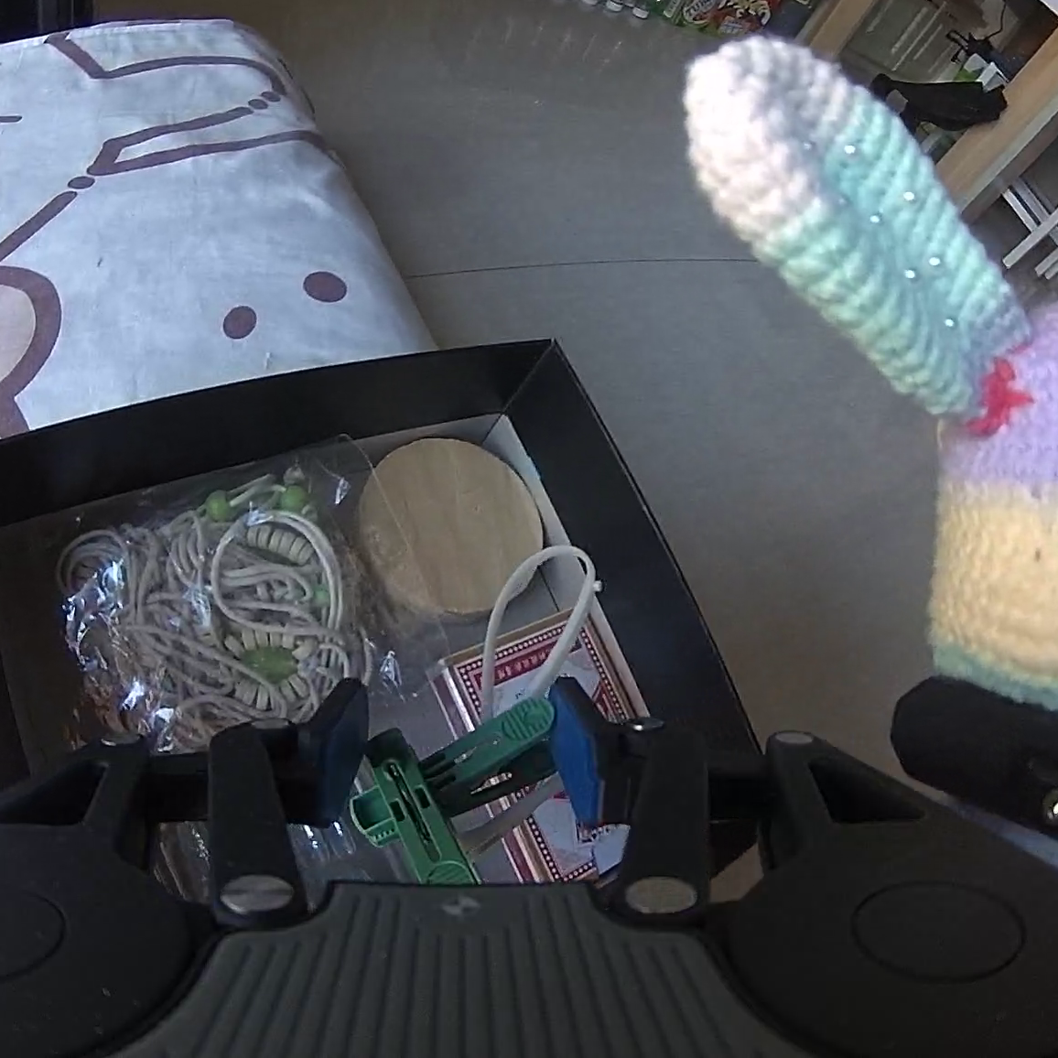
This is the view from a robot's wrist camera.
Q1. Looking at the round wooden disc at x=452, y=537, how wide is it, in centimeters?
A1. 6.0 centimeters

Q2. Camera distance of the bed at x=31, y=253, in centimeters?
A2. 24.5 centimeters

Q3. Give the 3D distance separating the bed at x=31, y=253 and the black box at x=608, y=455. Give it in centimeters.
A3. 26.1 centimeters

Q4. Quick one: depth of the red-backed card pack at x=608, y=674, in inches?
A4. 9.0 inches

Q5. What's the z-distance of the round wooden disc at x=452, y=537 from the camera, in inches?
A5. 9.2 inches

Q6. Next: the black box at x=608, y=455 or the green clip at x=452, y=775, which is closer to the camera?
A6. the green clip

